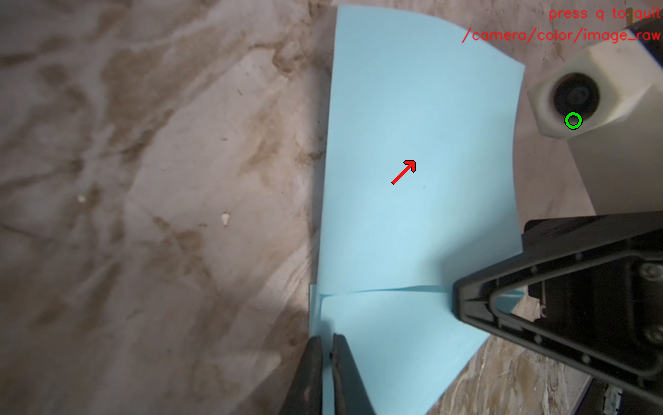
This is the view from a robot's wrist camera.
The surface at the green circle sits 0.112 metres from the camera.
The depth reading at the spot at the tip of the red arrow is 0.100 metres.
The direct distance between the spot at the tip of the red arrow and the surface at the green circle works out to 0.085 metres.
